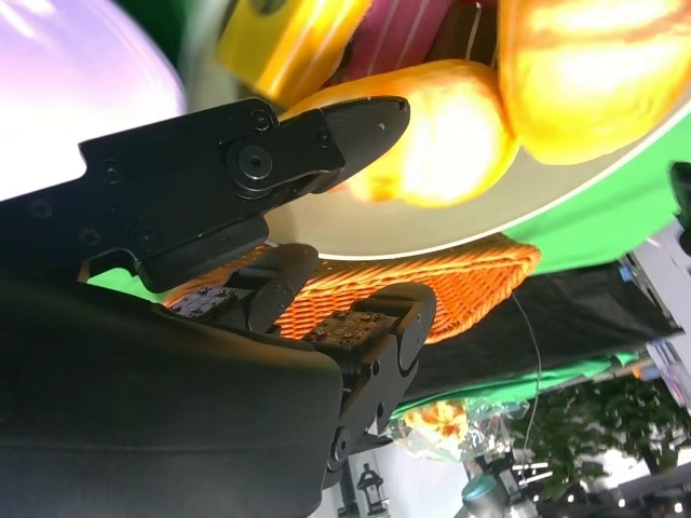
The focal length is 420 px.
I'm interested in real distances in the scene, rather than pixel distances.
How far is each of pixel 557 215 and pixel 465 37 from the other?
0.326 metres

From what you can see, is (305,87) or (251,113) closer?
(251,113)

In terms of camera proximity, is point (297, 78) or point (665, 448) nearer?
point (297, 78)

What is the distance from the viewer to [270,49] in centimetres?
14.7

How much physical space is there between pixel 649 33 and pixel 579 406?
4531mm

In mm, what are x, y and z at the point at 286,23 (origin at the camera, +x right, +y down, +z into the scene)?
(-22, -80, 142)

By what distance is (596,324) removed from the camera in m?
0.975

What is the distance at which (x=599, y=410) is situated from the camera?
3.885 m

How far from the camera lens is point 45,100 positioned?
0.610ft

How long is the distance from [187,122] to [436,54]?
0.445ft

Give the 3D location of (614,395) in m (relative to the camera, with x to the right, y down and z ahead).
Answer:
(2.498, 1.306, 3.936)

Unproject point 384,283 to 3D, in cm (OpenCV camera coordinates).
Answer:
(2.2, 1.6, 27.6)

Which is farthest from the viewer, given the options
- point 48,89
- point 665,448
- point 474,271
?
point 665,448

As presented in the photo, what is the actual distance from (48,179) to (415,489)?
6.300 ft

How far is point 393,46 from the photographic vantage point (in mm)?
175

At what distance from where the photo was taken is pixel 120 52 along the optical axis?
170 millimetres

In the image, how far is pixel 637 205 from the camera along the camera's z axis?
47.5cm

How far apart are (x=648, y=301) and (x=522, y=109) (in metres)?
1.091

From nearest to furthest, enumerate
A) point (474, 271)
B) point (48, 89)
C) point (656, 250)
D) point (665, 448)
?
point (48, 89), point (474, 271), point (656, 250), point (665, 448)

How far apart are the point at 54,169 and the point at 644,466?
4.869m

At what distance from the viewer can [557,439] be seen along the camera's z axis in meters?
3.790

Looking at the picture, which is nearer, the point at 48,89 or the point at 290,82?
the point at 290,82

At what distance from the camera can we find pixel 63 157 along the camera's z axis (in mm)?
212
